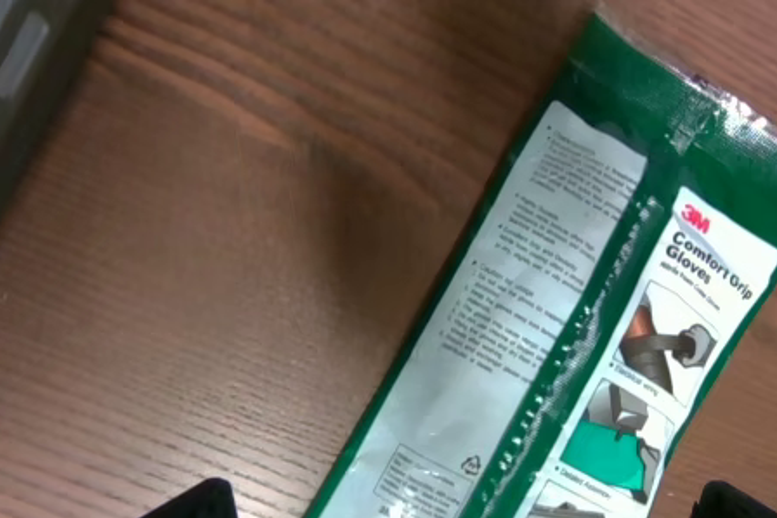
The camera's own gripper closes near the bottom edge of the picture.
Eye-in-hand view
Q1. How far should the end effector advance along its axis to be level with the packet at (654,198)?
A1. 17.0 cm or so.

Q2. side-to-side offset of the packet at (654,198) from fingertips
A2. 8.4 cm right.

